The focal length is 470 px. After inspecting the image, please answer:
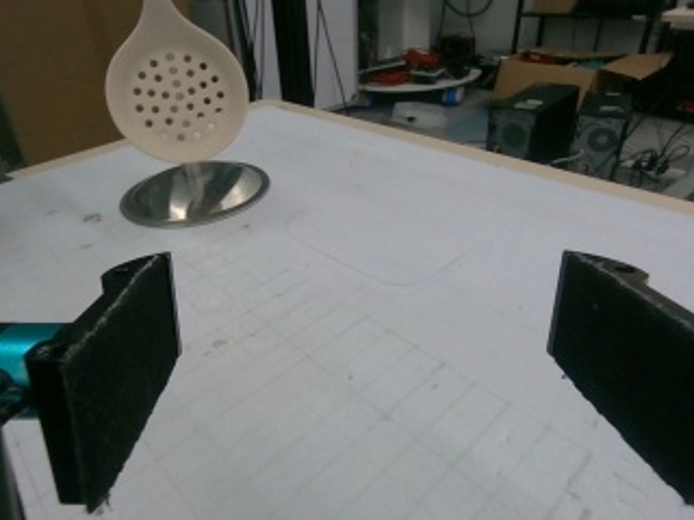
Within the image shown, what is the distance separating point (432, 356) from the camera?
0.266 metres

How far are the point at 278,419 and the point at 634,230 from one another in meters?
0.304

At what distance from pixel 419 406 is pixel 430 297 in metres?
0.089

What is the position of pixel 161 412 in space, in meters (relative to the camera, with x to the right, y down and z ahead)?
(-0.096, 0.079, 0.238)

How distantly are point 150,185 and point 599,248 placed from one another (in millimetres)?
409

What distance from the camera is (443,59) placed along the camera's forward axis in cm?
307.2

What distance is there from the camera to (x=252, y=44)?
1.426m

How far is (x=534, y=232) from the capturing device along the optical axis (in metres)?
0.372

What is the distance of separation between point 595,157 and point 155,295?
182.3 cm

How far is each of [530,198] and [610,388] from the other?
1.199ft

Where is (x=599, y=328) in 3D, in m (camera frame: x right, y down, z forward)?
(0.045, 0.012, 0.087)

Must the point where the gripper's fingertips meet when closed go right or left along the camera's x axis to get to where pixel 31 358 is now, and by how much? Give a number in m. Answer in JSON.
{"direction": "left", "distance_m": 0.043}

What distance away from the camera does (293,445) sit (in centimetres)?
22.0

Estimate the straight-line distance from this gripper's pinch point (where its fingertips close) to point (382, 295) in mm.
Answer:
203

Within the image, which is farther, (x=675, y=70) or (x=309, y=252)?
(x=675, y=70)

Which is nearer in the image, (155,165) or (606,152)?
(155,165)

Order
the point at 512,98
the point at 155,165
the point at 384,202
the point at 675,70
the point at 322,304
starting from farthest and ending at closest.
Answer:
the point at 675,70 → the point at 512,98 → the point at 155,165 → the point at 384,202 → the point at 322,304

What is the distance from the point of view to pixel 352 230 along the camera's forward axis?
38.8 centimetres

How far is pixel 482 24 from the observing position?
3.262 m

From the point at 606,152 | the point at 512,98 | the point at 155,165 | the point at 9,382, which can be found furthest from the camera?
the point at 512,98

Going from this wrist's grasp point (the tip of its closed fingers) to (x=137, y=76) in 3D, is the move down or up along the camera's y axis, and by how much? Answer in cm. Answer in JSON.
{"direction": "up", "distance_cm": 14.1}

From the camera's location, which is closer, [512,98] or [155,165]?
[155,165]

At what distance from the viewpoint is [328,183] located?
471 millimetres

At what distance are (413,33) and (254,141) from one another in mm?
2906

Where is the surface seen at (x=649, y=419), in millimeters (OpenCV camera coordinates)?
(46, 24, 75)

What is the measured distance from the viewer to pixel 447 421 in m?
0.230

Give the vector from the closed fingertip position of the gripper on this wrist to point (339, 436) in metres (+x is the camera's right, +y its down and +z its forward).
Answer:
(-0.005, 0.078, 0.112)
